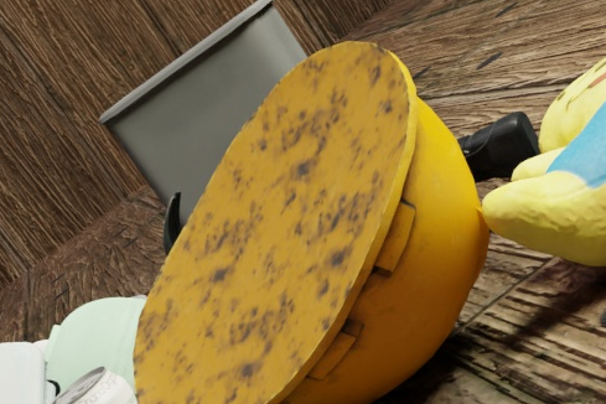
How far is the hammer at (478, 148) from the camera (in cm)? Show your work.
Edges: (164, 227), (538, 136)
True size parallel to the image plane: about 29.3 cm
Apparent size = sqrt((538 - 164)^2 + (227 - 136)^2) = 385 px
Focal length: about 1140 px
Distance from the camera = focal length * true size / apparent size = 1140 * 29.3 / 385 = 86.8 cm
